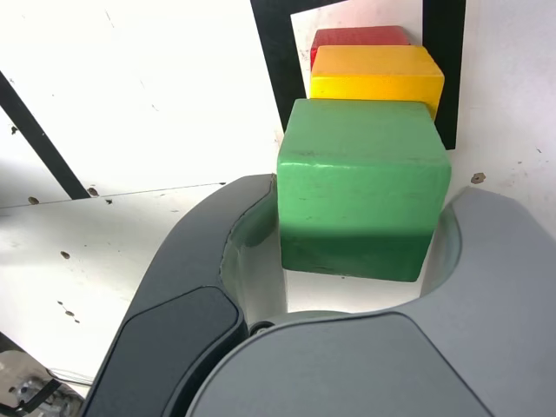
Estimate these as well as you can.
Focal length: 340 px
Operator: narrower than 2 cm, the green cube at (x=363, y=165)?
Robot: no
Operator: Could you estimate how far the green cube at (x=363, y=165) is from the camera? Answer in centimetres.
Robot: 8.1 cm
Operator: Which is farther away in this picture, the yellow cube at (x=396, y=73) or the black strip at (x=12, y=104)?
Robot: the black strip
